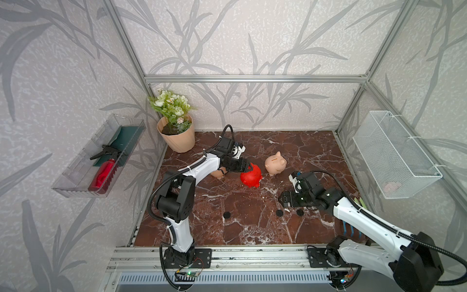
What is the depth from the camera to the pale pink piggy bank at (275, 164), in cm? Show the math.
True size ≈ 12.0 cm
Edge pixels: (266, 170), (284, 157)
Size in pixels = sqrt((284 - 266)^2 + (170 - 157)^2) = 22 px
Focal length ≈ 180 px
Depth = focal length * true size / size in pixels = 180 * 12.0 / 22 = 98.2 cm
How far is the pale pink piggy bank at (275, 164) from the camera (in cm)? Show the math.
True size ≈ 10.7 cm
Edge pixels: (269, 155), (281, 172)
Size in pixels = sqrt((281 - 269)^2 + (172 - 155)^2) = 21 px
Depth = focal length * true size / size in pixels = 180 * 10.7 / 21 = 91.7 cm
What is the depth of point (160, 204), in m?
0.50
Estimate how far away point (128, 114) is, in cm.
86.8
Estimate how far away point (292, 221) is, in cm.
85.5
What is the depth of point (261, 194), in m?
0.94
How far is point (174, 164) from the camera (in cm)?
105.9
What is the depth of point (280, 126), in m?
1.25
